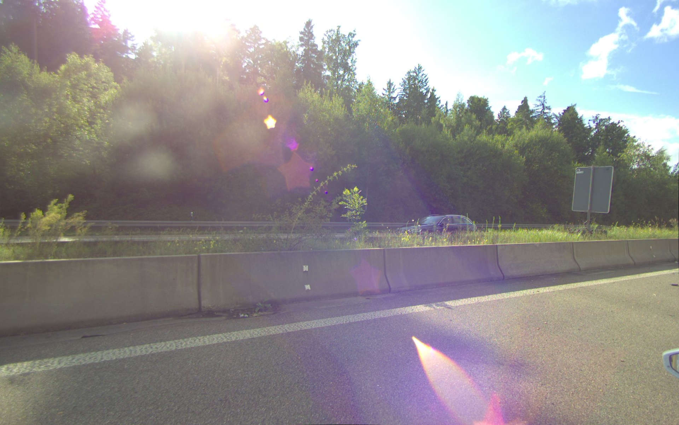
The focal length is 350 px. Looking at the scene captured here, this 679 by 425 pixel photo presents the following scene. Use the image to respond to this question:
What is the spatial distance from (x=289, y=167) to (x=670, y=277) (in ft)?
77.6

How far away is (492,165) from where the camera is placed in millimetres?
41374

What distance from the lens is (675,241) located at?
47.9 feet

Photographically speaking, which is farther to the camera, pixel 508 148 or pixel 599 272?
pixel 508 148

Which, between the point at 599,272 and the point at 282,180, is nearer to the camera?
the point at 599,272

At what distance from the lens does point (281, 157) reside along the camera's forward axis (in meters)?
26.9

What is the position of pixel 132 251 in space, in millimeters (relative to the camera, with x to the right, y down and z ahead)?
(-3200, 538, 5319)

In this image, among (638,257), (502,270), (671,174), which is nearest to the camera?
(502,270)

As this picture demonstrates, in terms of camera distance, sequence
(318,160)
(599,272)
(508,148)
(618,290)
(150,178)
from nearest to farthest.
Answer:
(618,290) < (599,272) < (150,178) < (318,160) < (508,148)

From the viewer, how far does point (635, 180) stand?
58.9m

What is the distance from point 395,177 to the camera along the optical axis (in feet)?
106

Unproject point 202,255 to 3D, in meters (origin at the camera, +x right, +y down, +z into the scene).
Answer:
(-2.16, 0.60, 5.39)

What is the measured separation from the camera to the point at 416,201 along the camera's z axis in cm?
3469

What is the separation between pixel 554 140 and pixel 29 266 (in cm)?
5420

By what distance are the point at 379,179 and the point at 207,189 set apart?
1486 cm

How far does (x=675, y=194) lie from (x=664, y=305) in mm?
94152

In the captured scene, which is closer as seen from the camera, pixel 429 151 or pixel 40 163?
pixel 40 163

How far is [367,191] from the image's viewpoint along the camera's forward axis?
118 ft

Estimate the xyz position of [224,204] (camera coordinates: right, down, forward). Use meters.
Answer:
(-9.19, -0.80, 27.18)

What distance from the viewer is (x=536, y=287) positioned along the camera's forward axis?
7.34 meters

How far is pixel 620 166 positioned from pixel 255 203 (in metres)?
65.5

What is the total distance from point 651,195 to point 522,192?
115 ft

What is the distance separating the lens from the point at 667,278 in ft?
28.7
